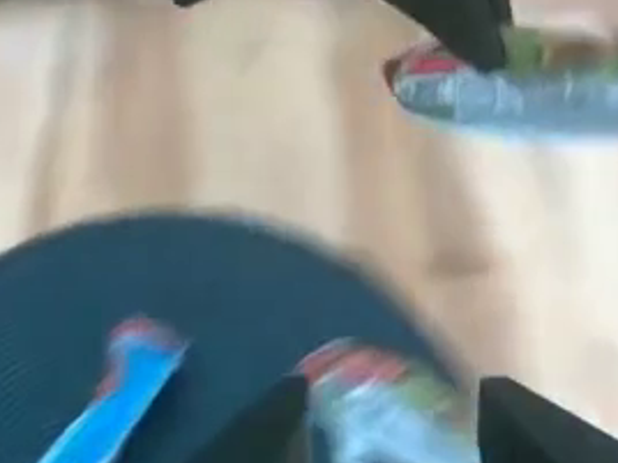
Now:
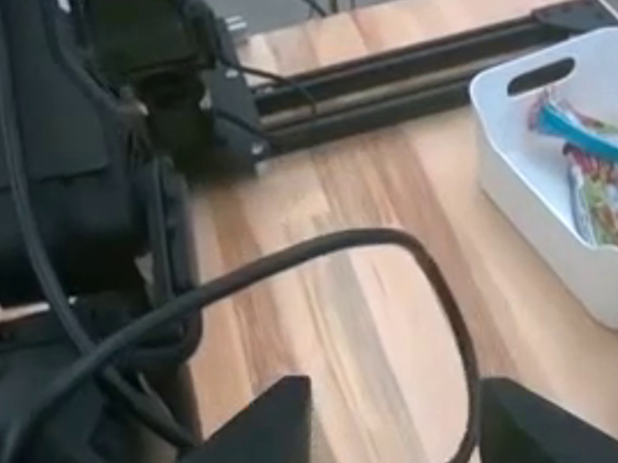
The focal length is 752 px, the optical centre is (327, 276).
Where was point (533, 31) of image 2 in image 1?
out of view
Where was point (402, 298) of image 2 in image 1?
hidden
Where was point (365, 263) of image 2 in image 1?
hidden
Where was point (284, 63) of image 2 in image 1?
out of view
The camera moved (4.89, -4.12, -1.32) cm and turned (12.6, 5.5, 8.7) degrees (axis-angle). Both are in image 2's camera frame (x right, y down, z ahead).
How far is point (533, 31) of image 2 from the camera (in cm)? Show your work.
Same point in image 1: out of view, so can't triangulate
Estimated depth ≈ 65.0 cm
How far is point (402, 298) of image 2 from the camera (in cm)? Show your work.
Same point in image 1: hidden, so can't triangulate
Estimated depth ≈ 50.7 cm
